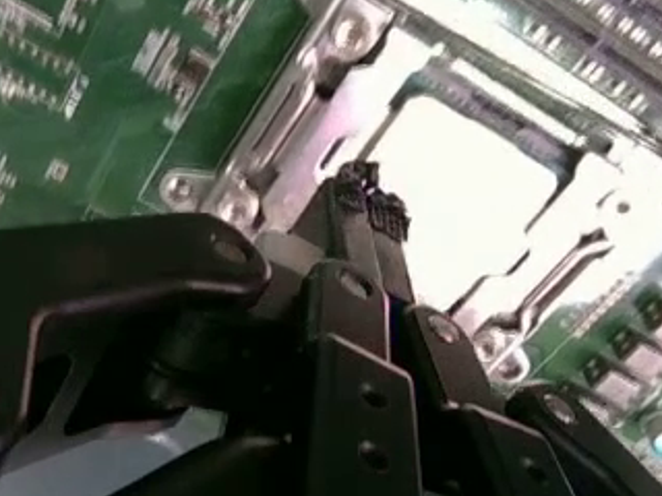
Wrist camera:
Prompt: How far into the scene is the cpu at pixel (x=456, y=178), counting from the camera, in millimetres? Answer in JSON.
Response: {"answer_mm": 174}

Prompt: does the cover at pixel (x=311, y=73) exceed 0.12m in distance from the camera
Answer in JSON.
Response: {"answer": true}

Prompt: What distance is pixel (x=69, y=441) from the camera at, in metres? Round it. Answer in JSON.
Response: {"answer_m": 0.10}

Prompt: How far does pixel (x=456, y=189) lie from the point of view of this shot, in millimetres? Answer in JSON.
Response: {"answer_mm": 175}

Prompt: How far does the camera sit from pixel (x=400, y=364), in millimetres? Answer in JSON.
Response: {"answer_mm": 120}

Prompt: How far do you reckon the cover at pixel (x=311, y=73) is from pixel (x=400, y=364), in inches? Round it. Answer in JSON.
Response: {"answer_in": 3}

